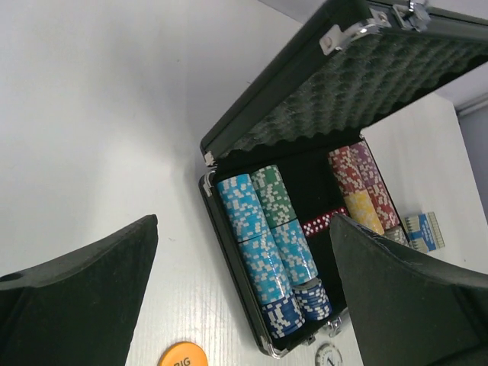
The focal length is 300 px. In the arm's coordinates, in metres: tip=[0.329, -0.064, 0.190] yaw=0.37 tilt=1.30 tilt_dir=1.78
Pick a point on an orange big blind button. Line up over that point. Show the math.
Orange big blind button: pixel (185, 354)
Spot straight below the gripper: (155, 260)
Error right in the picture: about 0.038 m
Error up in the picture: about -0.085 m
Picture right, in the arm's axes = (cos(yaw), sin(yaw)) = (cos(0.37), sin(0.37)) = (0.932, 0.362)
Picture up, in the arm's axes = (-sin(yaw), cos(yaw)) = (-0.362, 0.932)
Move = error right * picture right + error up * picture up = 0.038 * (0.932, 0.362) + (-0.085) * (-0.362, 0.932) = (0.066, -0.065) m
Target = tip + move = (0.329, -0.064) + (0.066, -0.065) = (0.395, -0.129) m
Distance to move = sqrt(0.066^2 + (-0.065)^2) = 0.093 m
Lined up to begin with (within 0.02 m)? 0.093 >= 0.02, so no
